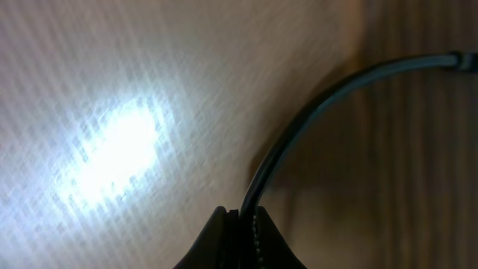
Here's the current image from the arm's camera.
### Estimate how far the curved stretch seen at column 455, row 60 sits to the left or right of the gripper tips. Use inches.
I'd say 3.5 inches right.

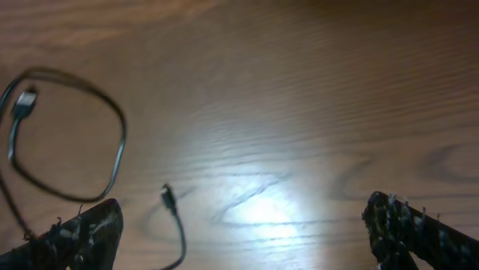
### Estimate how far the black plug seen at column 24, row 106 sits to the left or right of the gripper tips. Use inches.
I'd say 9.5 inches left.

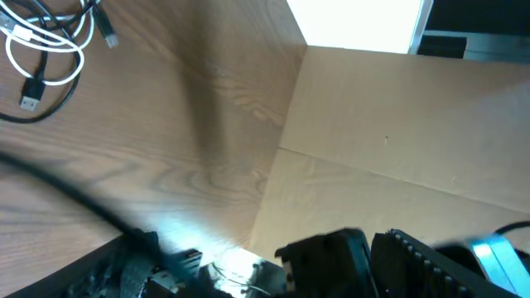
### Estimate how far the plug seen at column 34, row 87 sits to the left or right of the gripper tips. Use inches.
I'd say 9.9 inches left.

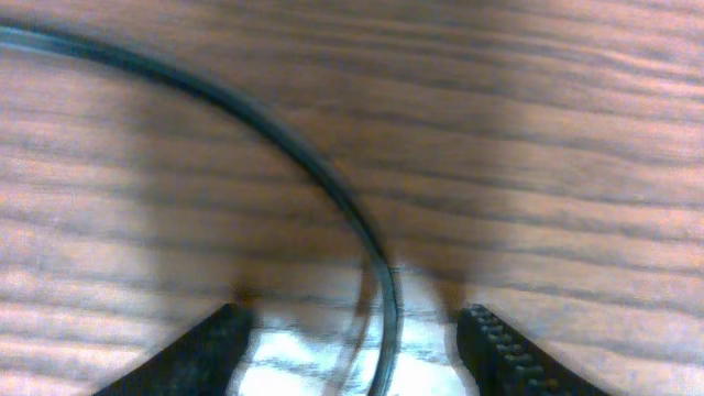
### Estimate how far the curved stretch seen at column 23, row 36 sits to the left or right of the gripper tips. Use inches.
I'd say 2.9 inches left.

